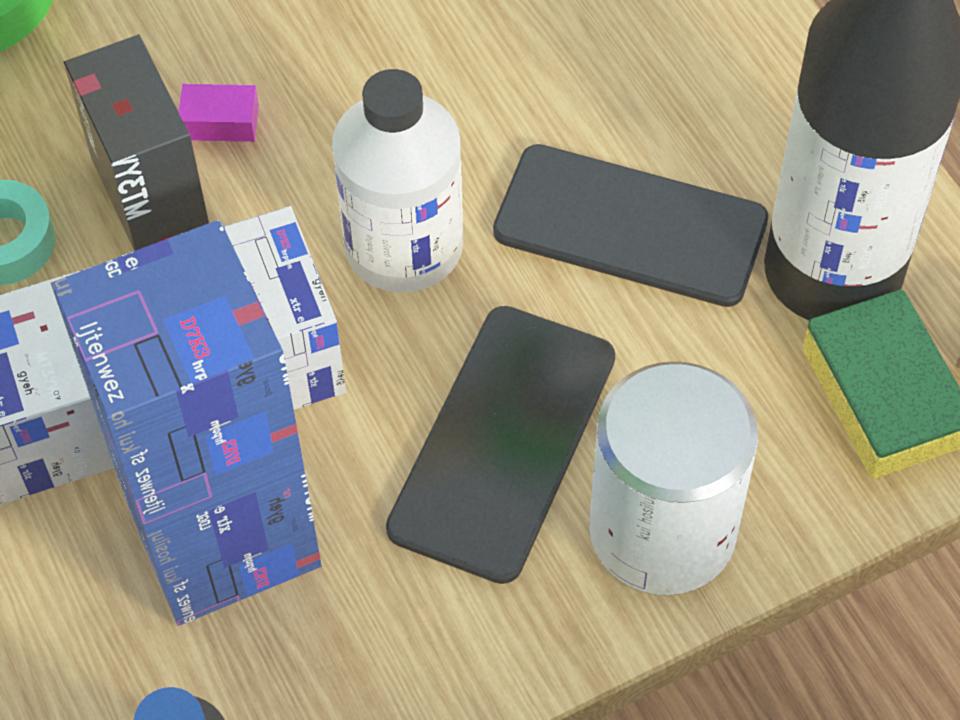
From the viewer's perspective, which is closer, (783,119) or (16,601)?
(16,601)

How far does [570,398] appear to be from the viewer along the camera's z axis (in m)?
1.07

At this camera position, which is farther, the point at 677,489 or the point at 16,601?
the point at 16,601

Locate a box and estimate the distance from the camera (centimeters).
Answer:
[137,142], 106.3 centimeters

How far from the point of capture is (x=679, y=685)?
167.5 cm

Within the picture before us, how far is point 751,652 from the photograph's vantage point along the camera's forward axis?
168.9cm

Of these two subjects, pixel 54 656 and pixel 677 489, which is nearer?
pixel 677 489

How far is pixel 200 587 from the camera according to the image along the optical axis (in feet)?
3.27

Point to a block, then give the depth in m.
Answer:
(219,112), 1.161 m

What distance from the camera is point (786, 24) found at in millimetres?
1212

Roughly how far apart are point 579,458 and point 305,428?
14.3 centimetres

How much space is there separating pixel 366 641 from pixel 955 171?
1092 millimetres

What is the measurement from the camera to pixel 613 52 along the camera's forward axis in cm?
120.2

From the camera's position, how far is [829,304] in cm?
108.8

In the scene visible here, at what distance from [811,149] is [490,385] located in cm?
20.9

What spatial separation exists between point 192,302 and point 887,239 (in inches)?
14.53

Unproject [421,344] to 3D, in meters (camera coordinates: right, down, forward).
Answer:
(-0.031, -0.008, 1.102)

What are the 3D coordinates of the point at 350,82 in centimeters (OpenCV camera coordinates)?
(-7.5, -16.0, 119.3)

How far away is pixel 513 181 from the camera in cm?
114.6
